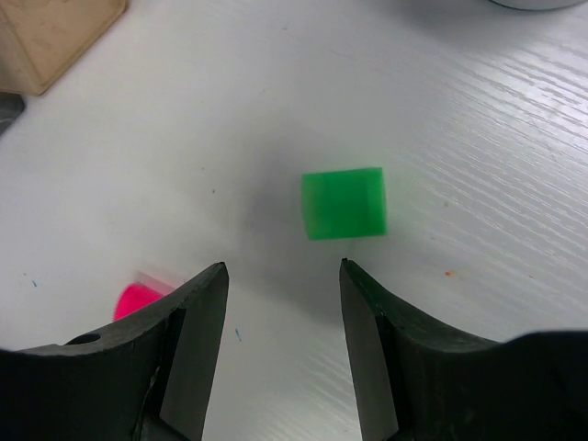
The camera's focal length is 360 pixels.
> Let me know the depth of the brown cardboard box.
150 millimeters
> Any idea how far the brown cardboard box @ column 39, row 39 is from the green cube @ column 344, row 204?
144 millimeters
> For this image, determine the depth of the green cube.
147 millimeters
